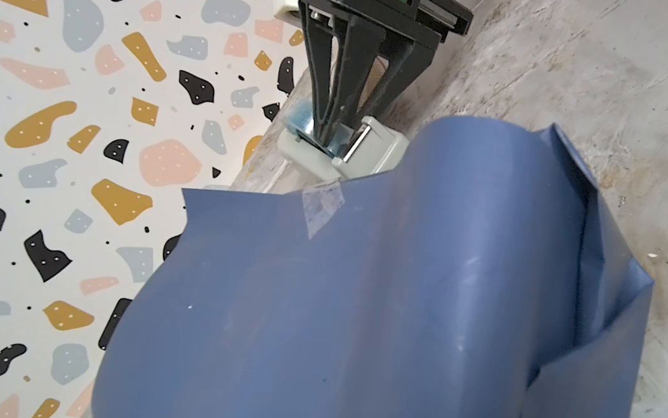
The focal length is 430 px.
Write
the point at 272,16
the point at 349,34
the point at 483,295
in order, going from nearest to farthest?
the point at 483,295 → the point at 349,34 → the point at 272,16

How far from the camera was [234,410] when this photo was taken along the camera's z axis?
139 millimetres

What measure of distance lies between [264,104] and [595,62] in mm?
467

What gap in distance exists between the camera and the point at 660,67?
0.580 ft

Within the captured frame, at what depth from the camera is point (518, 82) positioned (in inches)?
9.82

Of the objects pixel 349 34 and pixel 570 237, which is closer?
pixel 570 237

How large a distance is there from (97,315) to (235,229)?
1.260 feet

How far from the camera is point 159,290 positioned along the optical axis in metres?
0.230

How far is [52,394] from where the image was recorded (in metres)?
0.501

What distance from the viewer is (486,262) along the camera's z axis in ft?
0.267

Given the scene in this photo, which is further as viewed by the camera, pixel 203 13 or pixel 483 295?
pixel 203 13

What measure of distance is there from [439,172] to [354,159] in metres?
0.169

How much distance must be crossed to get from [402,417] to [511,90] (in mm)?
225

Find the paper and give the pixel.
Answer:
(351, 343)

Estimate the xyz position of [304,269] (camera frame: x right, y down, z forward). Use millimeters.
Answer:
(-9, 21, 156)

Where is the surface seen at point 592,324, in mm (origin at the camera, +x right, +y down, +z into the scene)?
(65, 27, 96)

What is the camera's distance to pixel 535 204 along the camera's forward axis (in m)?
0.090

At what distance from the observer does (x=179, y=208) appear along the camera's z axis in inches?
22.23
